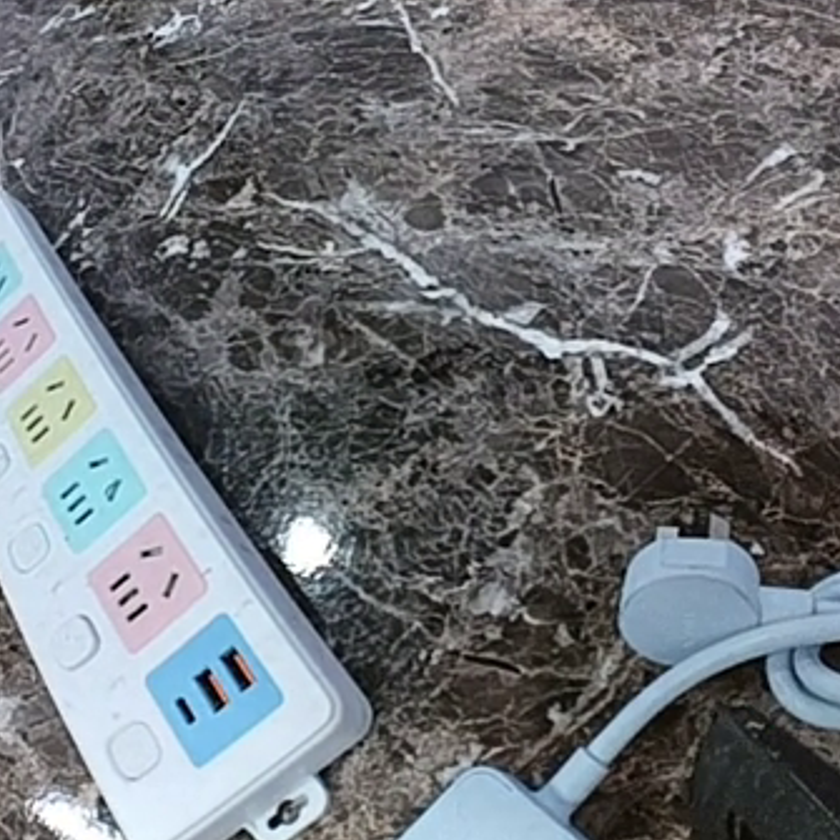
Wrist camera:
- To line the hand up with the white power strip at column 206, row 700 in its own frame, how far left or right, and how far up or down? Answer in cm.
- left: 4cm, down: 10cm
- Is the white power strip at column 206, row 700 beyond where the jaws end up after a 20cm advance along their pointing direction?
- no
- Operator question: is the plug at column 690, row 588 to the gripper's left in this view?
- no
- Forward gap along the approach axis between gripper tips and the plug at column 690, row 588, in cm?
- 8cm
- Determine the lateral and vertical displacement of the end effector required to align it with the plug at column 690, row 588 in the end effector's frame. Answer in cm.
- right: 9cm, down: 5cm
